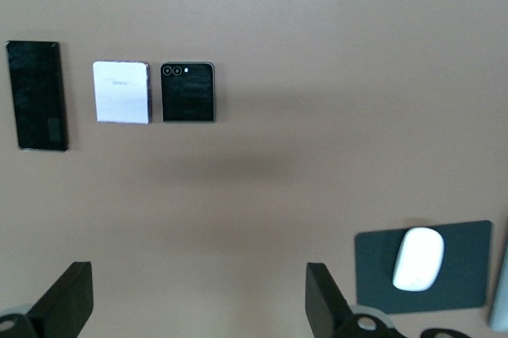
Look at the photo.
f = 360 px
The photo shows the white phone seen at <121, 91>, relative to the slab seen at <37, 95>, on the right.
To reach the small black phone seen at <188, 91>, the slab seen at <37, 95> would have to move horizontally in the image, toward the right.
